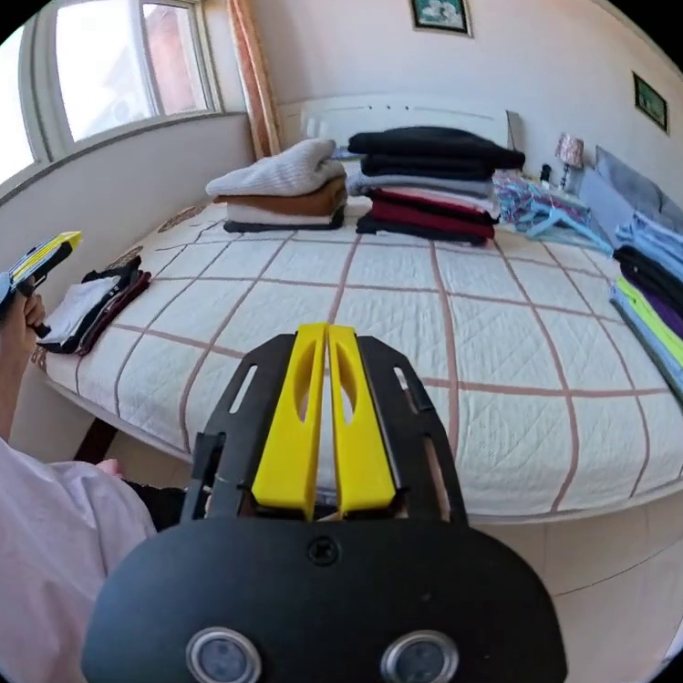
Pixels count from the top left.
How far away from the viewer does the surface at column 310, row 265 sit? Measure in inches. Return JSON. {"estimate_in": 22.2}
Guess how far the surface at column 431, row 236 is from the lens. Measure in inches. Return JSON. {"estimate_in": 24.3}
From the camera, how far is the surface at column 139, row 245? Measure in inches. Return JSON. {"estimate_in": 34.6}
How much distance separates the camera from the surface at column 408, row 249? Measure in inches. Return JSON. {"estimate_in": 23.4}
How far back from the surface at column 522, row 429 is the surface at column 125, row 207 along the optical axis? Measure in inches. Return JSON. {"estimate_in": 22.3}
